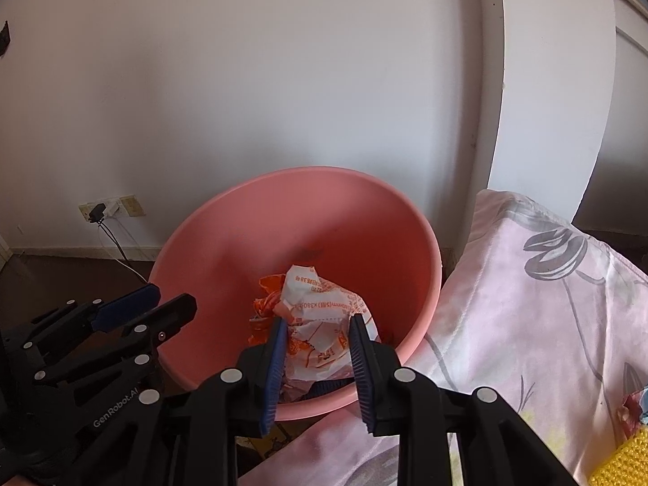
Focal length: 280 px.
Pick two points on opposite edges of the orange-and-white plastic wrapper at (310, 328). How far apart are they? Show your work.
Actual span ≈ 5.6 cm
Edges: (287, 272), (332, 379)
Apparent span = √((332 - 287)² + (379 - 272)²) = 116 px
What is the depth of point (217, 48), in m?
0.424
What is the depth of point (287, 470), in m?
0.117
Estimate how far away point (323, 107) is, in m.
0.509
